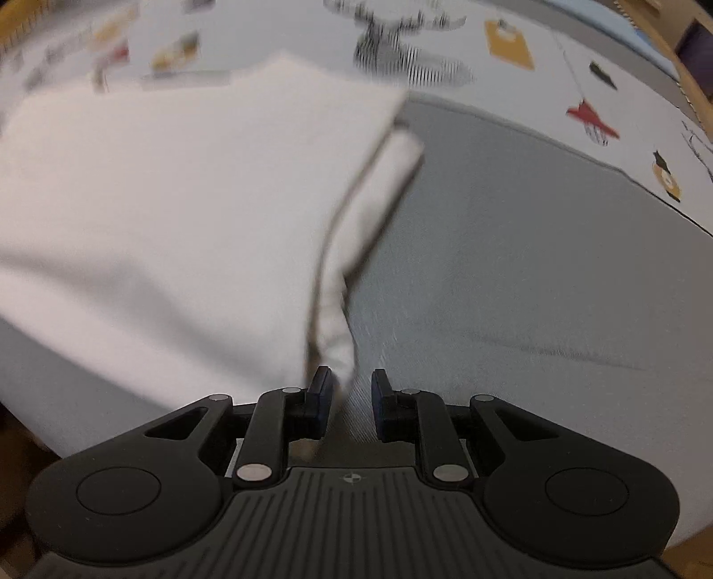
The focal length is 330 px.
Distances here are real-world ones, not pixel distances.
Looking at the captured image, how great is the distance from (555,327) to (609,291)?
0.228 feet

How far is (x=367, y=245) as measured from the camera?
205 mm

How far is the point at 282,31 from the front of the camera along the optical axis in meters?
0.281

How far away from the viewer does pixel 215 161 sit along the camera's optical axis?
21.7cm

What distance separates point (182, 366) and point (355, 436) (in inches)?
4.27

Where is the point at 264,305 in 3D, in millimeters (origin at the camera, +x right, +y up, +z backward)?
(-51, -4, -186)

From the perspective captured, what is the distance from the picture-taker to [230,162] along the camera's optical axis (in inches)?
8.56

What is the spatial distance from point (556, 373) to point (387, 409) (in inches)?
6.04

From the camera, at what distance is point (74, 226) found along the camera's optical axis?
20.0 cm

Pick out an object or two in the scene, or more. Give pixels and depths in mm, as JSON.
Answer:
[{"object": "grey mat", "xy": [534, 267], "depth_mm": 207}]

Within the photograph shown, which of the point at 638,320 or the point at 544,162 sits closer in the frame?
the point at 638,320

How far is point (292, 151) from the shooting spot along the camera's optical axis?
0.223 m

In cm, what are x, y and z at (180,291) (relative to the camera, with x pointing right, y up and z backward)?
(-10.9, 0.4, -19.0)

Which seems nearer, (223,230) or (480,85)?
(223,230)

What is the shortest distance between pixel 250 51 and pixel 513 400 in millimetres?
390

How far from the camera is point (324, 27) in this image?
285 millimetres

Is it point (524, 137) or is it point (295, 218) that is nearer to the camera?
point (295, 218)

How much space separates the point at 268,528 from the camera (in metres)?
0.043
